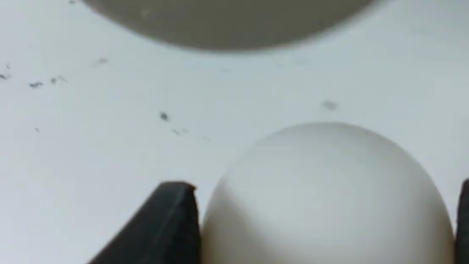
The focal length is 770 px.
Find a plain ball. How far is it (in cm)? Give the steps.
Location: (328, 232)
Endpoints: (203, 227), (451, 227)
Apparent size = 451 − 203 = 248 px
True size ≈ 3.6 cm
Distance from the camera = focal length × true size ÷ apparent size = 770 × 3.6 ÷ 248 = 11.2 cm
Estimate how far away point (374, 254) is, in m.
0.10
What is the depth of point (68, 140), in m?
0.22
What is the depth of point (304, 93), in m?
0.21
